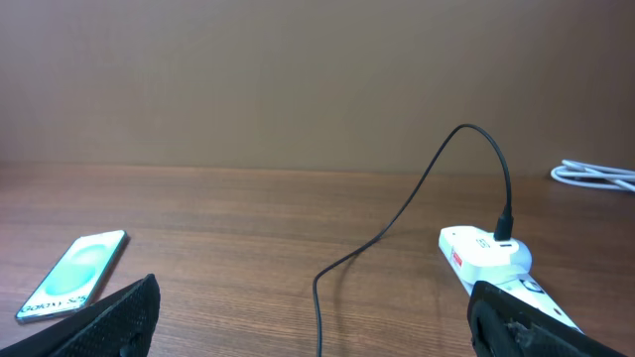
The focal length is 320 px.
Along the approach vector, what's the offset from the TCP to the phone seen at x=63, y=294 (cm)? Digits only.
19
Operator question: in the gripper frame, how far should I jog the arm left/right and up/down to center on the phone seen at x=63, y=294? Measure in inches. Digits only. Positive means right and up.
(-11, -8)
